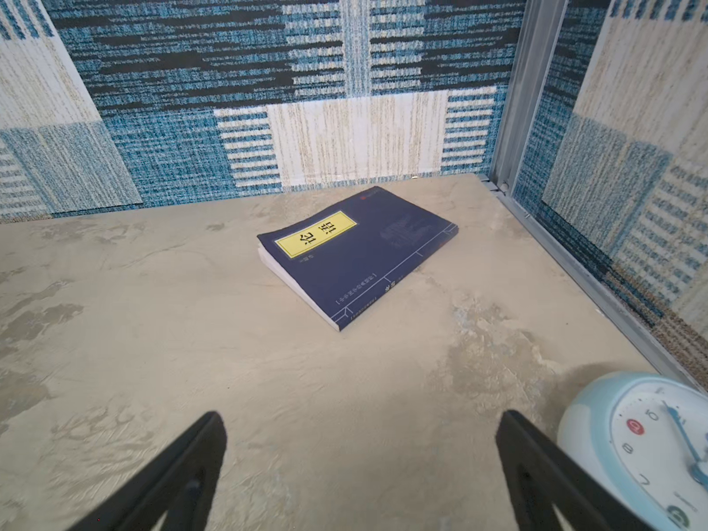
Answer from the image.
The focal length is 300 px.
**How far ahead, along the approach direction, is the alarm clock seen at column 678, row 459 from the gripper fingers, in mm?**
35

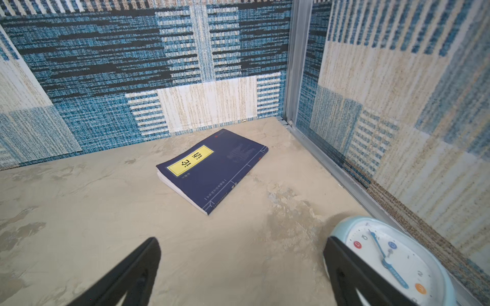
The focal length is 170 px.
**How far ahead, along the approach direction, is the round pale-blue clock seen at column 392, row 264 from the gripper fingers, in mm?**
45

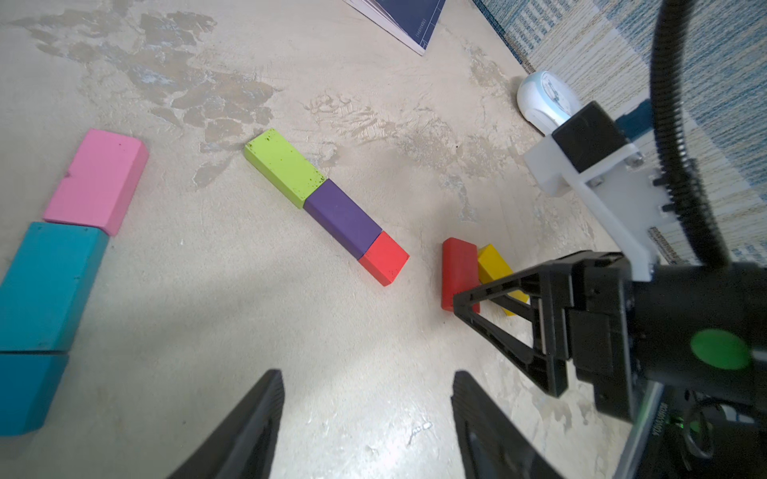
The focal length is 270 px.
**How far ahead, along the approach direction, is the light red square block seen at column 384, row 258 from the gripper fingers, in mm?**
122

